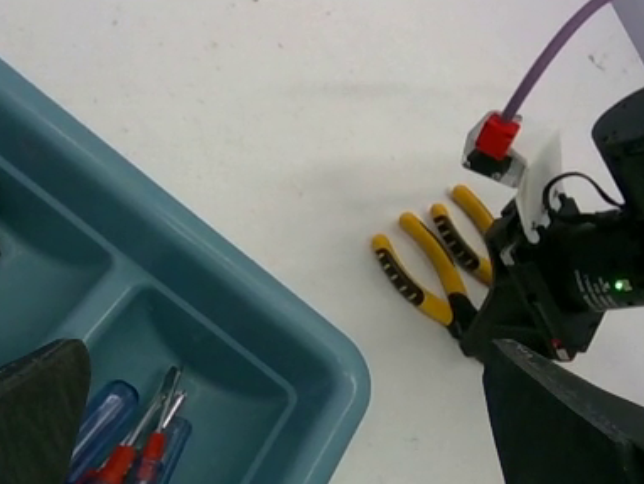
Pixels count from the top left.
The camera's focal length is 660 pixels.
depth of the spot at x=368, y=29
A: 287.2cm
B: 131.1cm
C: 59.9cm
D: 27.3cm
C: 59.9cm

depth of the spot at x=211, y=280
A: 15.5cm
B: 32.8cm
B: 32.8cm

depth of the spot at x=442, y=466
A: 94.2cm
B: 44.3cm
B: 44.3cm

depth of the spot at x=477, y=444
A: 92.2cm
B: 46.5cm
B: 46.5cm

